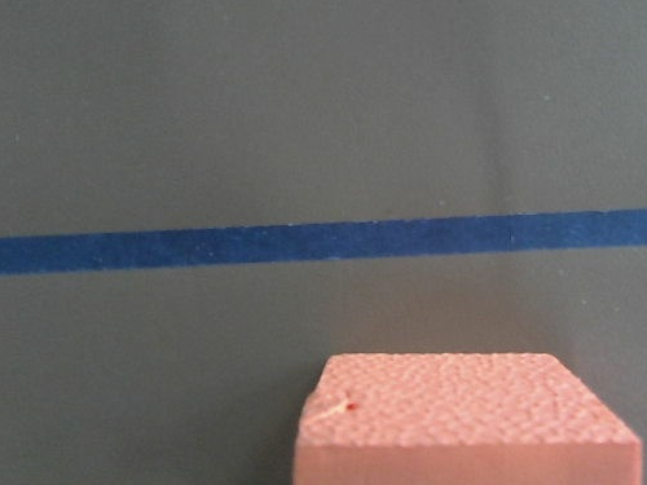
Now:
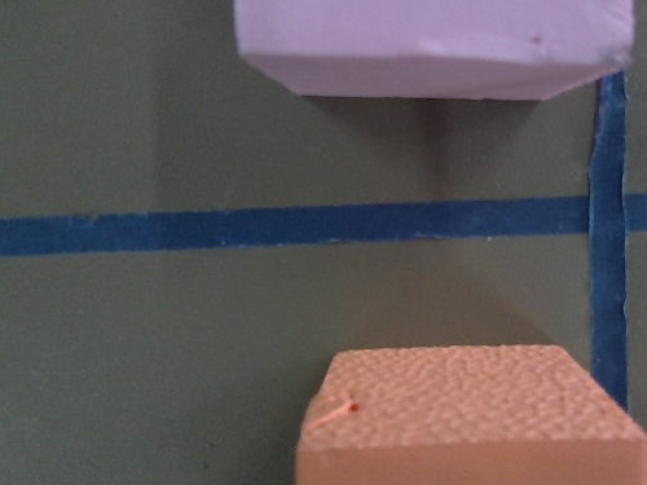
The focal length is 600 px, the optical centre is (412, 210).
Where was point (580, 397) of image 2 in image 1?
moved
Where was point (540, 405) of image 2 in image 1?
moved
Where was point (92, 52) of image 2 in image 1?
out of view
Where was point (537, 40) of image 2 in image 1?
out of view
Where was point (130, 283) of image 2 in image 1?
out of view
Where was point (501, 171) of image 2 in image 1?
out of view
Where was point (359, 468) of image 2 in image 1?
moved
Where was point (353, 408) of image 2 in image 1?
moved
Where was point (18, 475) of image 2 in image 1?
out of view
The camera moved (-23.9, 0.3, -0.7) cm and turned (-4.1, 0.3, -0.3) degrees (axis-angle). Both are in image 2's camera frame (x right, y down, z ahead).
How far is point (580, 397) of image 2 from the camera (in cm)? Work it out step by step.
Same point in image 1: it moved, so can't triangulate
Depth by eye ≈ 12.1 cm
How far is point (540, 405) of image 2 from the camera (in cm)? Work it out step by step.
Same point in image 1: it moved, so can't triangulate
Depth by eye ≈ 11.8 cm
